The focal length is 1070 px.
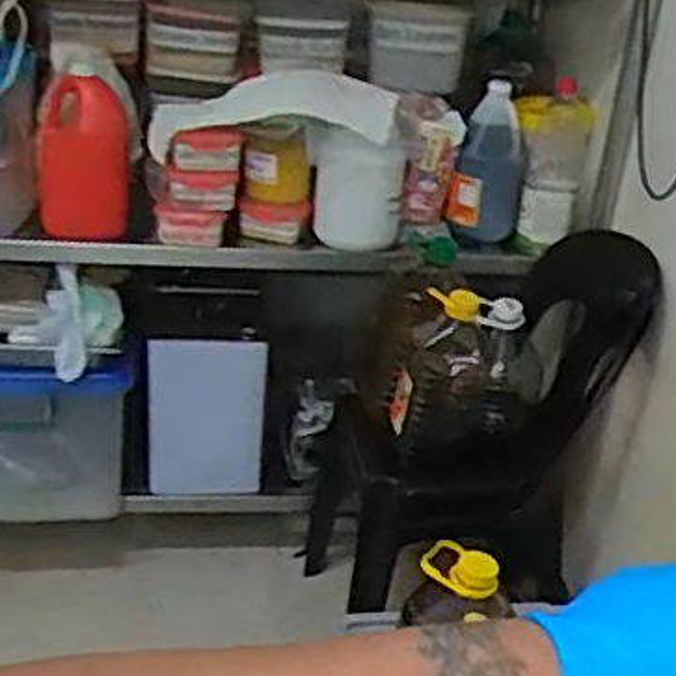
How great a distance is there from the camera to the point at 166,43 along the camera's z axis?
1.81 meters

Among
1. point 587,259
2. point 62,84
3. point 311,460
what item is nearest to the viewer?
point 62,84

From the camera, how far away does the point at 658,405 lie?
5.530 feet

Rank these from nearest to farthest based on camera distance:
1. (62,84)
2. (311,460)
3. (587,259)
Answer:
(62,84) < (587,259) < (311,460)

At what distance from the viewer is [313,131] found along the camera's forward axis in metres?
1.68

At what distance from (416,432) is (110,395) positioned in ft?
1.72

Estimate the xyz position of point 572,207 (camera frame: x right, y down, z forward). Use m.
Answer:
(0.408, -0.226, 1.869)

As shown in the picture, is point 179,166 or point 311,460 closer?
point 179,166

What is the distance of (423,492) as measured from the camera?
5.546 feet

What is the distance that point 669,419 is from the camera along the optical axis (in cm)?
168.5

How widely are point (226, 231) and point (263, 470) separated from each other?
1.673 ft

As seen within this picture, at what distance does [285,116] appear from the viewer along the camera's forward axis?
5.424 feet

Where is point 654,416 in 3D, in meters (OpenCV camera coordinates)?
(0.510, 0.126, 1.708)

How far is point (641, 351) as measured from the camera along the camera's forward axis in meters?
1.67

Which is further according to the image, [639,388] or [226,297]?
[226,297]

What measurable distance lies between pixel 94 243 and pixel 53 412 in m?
0.33

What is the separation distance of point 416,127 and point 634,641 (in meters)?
1.39

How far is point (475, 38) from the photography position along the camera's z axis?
2076 mm

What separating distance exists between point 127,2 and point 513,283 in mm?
806

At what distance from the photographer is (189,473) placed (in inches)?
79.35

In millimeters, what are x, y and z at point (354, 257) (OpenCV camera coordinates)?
(29, -138, 1866)

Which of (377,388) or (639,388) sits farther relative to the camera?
(377,388)

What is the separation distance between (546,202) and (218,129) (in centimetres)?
59.5
